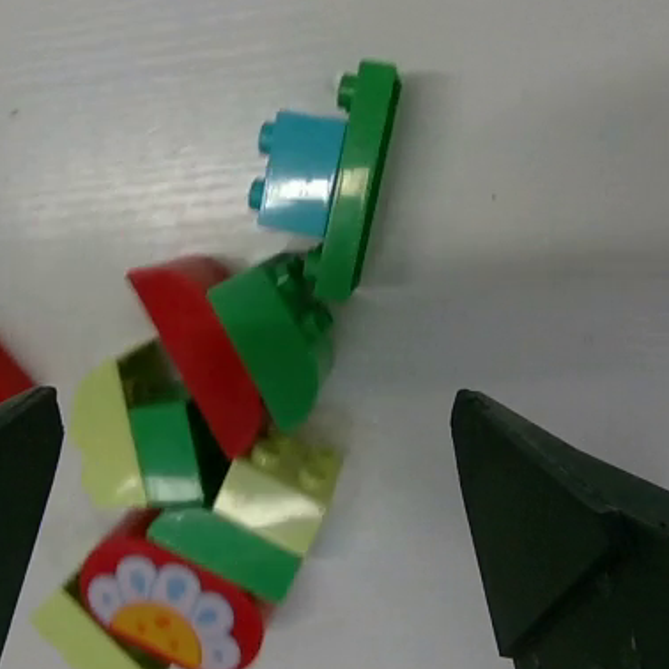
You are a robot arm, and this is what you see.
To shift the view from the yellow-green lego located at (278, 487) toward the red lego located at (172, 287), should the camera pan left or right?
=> Left.
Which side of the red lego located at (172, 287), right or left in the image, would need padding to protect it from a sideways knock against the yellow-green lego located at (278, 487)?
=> Right.
